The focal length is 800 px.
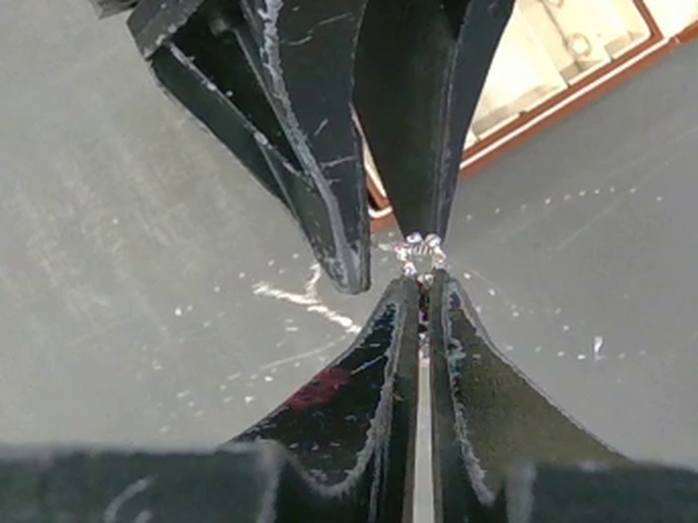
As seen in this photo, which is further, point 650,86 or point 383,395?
point 650,86

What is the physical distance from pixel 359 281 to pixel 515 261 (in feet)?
0.759

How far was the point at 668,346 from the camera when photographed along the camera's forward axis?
42.8 centimetres

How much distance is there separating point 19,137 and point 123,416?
0.490 feet

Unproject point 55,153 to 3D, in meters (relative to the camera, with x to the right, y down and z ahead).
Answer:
(-0.146, -0.055, 0.416)

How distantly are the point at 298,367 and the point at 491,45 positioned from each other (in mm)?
277

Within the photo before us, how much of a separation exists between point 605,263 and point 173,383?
23.5 centimetres

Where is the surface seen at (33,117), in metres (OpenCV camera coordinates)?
(-0.157, -0.073, 0.414)

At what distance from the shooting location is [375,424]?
3.33 inches

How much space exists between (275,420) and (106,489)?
53 mm

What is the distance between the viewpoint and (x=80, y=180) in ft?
1.369

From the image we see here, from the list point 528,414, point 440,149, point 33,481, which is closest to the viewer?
point 33,481

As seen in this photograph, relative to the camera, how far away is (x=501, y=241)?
422 mm

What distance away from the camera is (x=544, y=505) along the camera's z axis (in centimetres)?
3.3

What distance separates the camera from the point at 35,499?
3.5 cm

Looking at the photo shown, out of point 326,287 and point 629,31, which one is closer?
point 629,31

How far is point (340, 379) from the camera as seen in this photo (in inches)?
3.83

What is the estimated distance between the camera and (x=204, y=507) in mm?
34

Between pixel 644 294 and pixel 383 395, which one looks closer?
pixel 383 395

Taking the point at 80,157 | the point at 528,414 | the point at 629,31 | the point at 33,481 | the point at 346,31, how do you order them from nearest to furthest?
the point at 33,481
the point at 528,414
the point at 346,31
the point at 629,31
the point at 80,157

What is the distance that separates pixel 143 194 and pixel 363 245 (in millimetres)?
246

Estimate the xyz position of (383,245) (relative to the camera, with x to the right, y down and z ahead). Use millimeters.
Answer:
(19, -9, 415)

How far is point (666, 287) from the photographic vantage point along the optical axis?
425 mm
